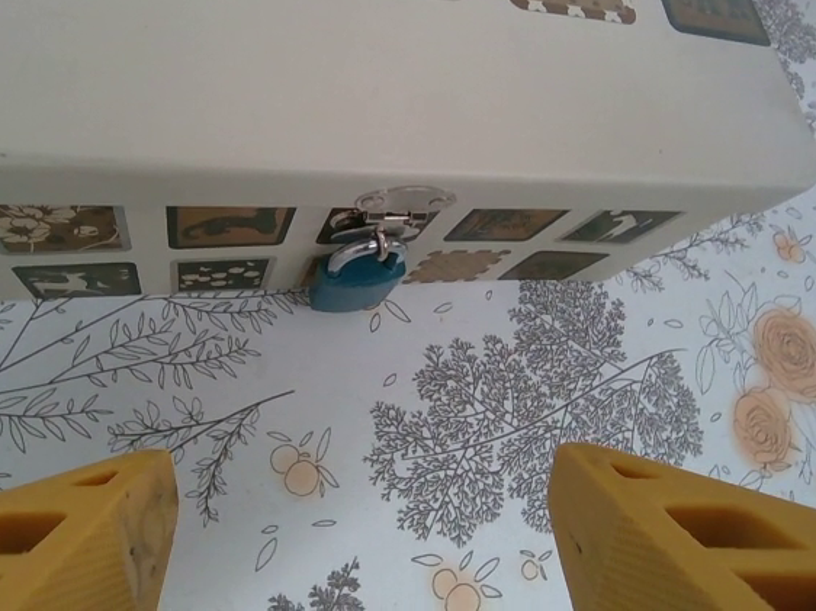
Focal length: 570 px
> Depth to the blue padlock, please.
16.2 centimeters
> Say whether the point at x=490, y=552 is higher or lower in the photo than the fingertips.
Lower
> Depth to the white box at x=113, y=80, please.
10.4 centimeters
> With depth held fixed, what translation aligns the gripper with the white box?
Left by 4.6 centimeters and up by 5.7 centimeters
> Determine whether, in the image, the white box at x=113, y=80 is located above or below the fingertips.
Above
